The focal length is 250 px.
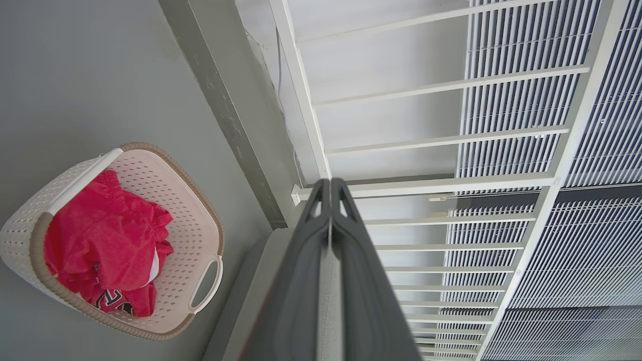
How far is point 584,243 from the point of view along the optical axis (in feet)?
3.347

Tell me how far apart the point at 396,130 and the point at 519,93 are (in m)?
0.440

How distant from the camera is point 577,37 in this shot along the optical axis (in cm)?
60.6

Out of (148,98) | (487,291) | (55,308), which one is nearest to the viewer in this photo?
(55,308)

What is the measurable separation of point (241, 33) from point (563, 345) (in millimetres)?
2518

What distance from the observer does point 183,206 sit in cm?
46.8

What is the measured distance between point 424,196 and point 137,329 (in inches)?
44.68

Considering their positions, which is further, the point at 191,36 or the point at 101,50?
the point at 191,36

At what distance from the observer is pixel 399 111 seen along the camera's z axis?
3.310 feet

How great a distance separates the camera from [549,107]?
71.9cm

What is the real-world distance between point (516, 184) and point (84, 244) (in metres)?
1.153

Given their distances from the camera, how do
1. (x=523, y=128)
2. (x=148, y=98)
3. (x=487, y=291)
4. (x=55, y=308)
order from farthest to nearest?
(x=487, y=291)
(x=523, y=128)
(x=148, y=98)
(x=55, y=308)

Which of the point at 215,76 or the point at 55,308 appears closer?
the point at 55,308

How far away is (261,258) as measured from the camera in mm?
693

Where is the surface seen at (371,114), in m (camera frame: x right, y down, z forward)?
(0.221, -0.242, 1.036)

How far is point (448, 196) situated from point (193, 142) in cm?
95.5

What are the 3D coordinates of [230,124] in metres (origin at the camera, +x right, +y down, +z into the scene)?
(-0.263, -0.140, 0.724)

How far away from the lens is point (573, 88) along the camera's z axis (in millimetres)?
675

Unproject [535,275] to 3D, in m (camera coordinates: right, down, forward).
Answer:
(1.082, 0.523, 1.173)

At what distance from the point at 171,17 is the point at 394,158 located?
93.4 centimetres

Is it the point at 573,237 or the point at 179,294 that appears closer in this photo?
the point at 179,294

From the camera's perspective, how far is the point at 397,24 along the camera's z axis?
60.8cm

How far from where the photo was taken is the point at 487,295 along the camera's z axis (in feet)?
4.170
